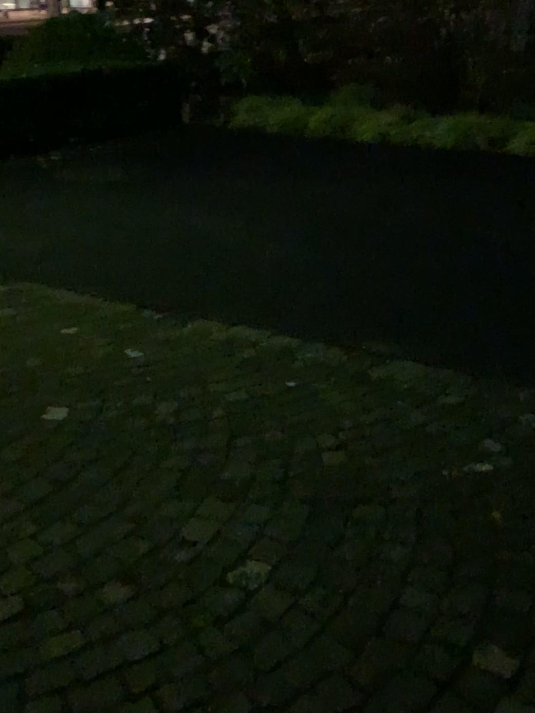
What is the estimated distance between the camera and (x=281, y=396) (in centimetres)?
308

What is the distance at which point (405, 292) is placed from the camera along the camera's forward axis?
4.23m

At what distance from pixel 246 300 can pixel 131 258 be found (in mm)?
947

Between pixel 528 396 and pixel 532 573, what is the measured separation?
3.69 ft

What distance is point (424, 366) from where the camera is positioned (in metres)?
3.39

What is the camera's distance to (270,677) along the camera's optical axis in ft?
5.95

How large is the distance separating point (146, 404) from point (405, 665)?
4.83 feet

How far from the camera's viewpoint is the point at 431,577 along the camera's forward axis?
6.95ft

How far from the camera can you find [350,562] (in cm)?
217

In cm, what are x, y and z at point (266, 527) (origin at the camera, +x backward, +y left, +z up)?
(-232, 0, -48)

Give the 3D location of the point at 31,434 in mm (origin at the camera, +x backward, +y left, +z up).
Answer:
(-2785, 784, -260)

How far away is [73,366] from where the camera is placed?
3308 millimetres

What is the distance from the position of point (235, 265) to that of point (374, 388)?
1685mm

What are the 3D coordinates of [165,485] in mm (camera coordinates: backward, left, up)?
(-2516, 305, -387)

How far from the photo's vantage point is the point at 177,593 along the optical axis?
2.07 metres

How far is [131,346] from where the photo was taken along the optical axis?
3.50 metres

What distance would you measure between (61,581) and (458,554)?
1.03 meters
